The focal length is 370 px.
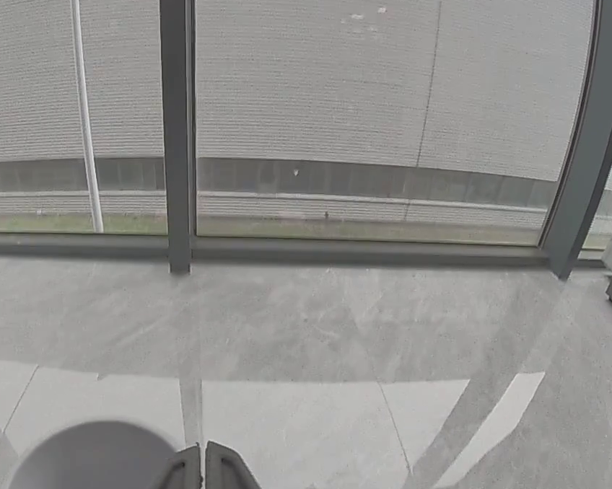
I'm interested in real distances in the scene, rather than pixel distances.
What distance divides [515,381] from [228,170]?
1036 mm

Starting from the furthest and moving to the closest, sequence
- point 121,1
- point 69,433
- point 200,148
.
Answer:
point 200,148
point 121,1
point 69,433

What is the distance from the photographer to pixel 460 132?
1300 millimetres

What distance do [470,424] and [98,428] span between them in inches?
29.10

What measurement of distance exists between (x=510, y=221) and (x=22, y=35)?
1.906 m

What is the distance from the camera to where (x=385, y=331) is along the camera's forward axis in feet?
3.268

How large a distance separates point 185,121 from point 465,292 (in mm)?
1010

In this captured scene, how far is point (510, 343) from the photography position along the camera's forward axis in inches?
39.83

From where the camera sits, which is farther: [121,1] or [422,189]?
[422,189]

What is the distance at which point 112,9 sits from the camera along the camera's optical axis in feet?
2.868

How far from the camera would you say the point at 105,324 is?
84.2 centimetres

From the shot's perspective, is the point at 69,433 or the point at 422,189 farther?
the point at 422,189

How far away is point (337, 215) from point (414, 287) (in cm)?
37.3

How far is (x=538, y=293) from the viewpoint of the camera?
1271mm

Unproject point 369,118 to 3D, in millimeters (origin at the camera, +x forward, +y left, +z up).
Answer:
(1216, -220, 407)

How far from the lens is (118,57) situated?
94.6 cm

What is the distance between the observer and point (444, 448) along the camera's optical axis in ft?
2.287

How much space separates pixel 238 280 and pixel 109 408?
0.555 m

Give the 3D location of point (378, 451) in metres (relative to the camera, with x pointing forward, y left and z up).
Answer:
(0.676, -0.156, -0.391)

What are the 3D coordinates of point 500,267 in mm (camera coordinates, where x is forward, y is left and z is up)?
(1402, -746, -85)

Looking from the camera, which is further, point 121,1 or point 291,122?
point 291,122

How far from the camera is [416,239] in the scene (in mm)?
1435

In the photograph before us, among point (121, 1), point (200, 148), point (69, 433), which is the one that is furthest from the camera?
point (200, 148)
